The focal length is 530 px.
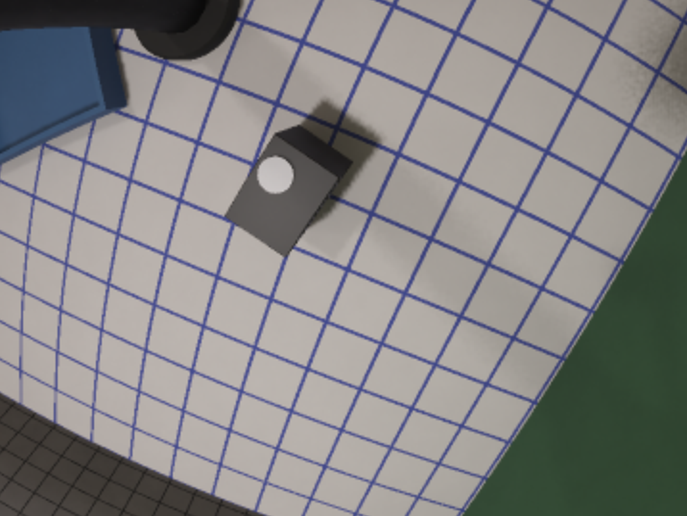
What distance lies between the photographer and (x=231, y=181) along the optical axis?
0.440 m

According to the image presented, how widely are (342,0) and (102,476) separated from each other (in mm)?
650

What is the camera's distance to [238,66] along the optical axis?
409 mm

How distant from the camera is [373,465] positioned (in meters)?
0.516

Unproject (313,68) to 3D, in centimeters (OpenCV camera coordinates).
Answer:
(-2.7, -14.9, 40.3)

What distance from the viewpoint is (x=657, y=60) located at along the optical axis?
0.358 m

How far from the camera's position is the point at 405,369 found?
0.475 meters

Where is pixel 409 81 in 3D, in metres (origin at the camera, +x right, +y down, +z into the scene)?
(0.047, -0.138, 0.396)

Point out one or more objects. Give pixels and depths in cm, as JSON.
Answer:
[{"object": "tray", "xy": [27, 83], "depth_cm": 43.2}, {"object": "coin", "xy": [275, 175], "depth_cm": 35.4}]

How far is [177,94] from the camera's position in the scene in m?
0.423

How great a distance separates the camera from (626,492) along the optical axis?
0.928 ft

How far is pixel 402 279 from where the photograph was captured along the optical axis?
17.63 inches
